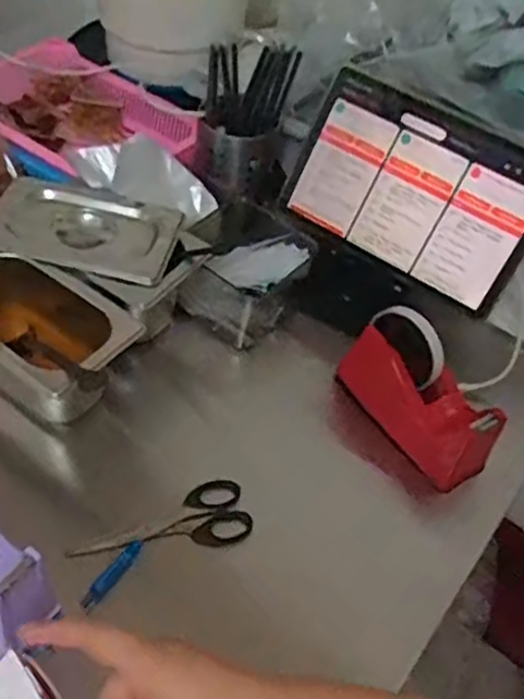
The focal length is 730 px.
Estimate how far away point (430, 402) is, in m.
0.646
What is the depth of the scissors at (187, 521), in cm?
61.6
